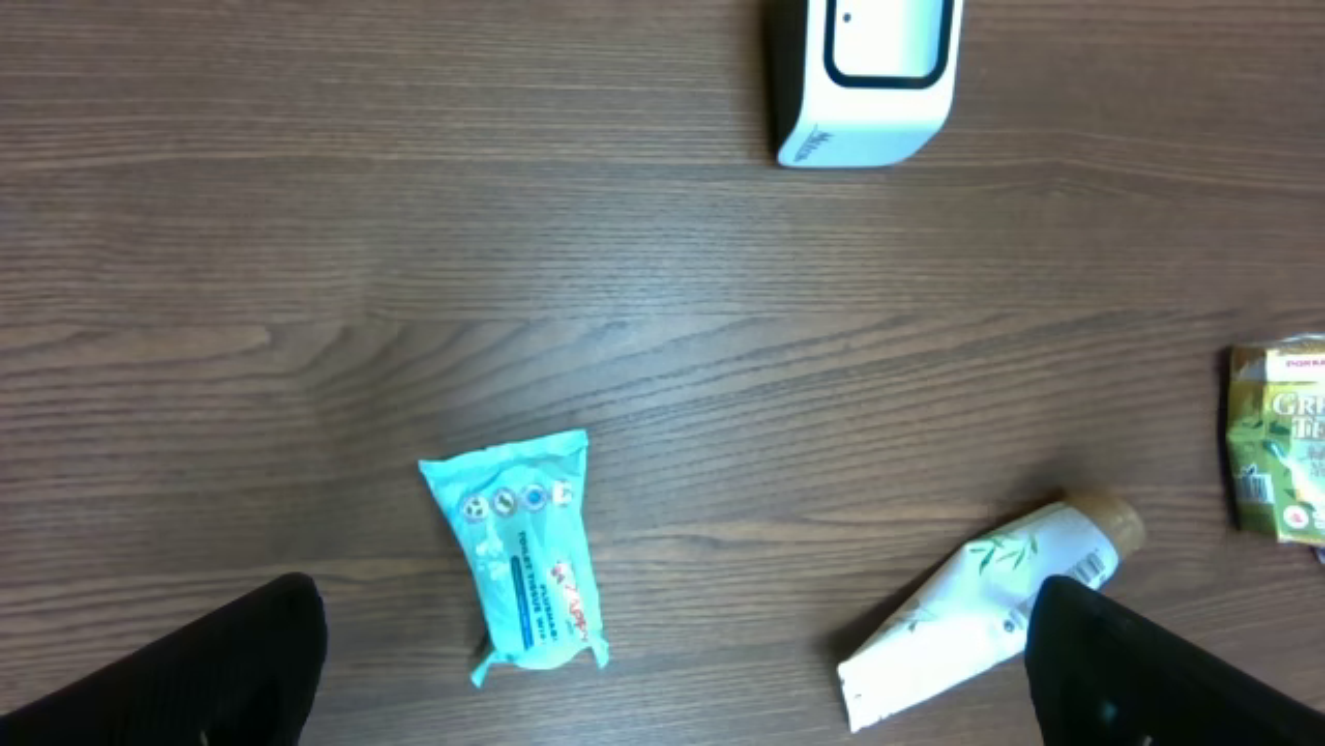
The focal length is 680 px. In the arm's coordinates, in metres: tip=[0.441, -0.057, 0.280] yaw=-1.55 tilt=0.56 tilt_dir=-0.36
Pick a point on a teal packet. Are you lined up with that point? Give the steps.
Teal packet: at (508, 488)
Where the gripper would land: (548, 467)
Error right in the picture ≈ -0.020 m
Error up in the picture ≈ -0.011 m
Picture right, in the arm's axes = (cos(yaw), sin(yaw)) = (cos(-1.55), sin(-1.55)) = (0.021, -1.000)
Picture up, in the arm's axes = (-sin(yaw), cos(yaw)) = (1.000, 0.021)
Move = error right × picture right + error up × picture up = -0.020 × (0.021, -1.000) + (-0.011) × (1.000, 0.021) = (-0.011, 0.020) m
Goal = tip + move = (0.441, -0.057) + (-0.011, 0.020) = (0.430, -0.037) m
Distance to move = √((-0.011)² + 0.020²) = 0.023 m
Lined up (within 0.02 m)? 0.023 ≥ 0.02, so no
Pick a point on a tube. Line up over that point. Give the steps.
Tube: at (955, 630)
Where the gripper would land: (548, 467)
Error right in the picture ≈ 0.236 m
Error up in the picture ≈ -0.097 m
Picture right, in the arm's axes = (cos(yaw), sin(yaw)) = (cos(-1.55), sin(-1.55)) = (0.021, -1.000)
Picture up, in the arm's axes = (-sin(yaw), cos(yaw)) = (1.000, 0.021)
Move = error right × picture right + error up × picture up = 0.236 × (0.021, -1.000) + (-0.097) × (1.000, 0.021) = (-0.092, -0.238) m
Goal = tip + move = (0.441, -0.057) + (-0.092, -0.238) = (0.349, -0.295) m
Distance to move = √((-0.092)² + (-0.238)²) = 0.255 m
Lined up already (within 0.02 m)? 0.255 ≥ 0.02, so no
